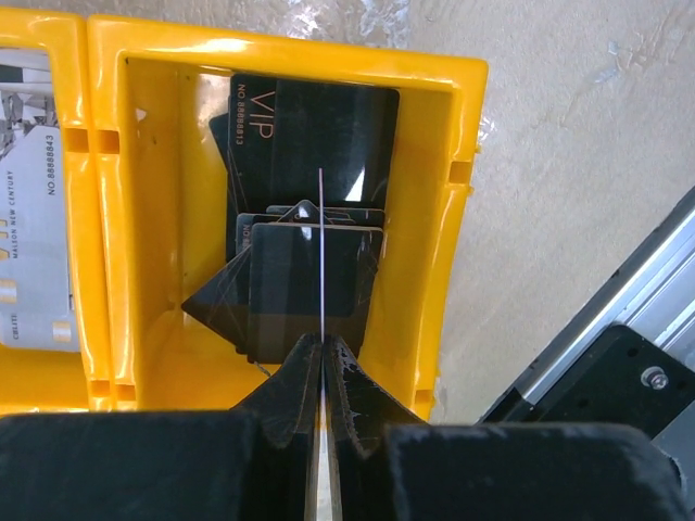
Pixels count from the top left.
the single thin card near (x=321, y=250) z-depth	0.22 meters.
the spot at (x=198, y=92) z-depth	0.21 meters.
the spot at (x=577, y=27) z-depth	0.22 meters.
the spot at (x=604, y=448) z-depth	0.03 meters.
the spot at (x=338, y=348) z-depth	0.12 meters.
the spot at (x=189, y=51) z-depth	0.13 meters.
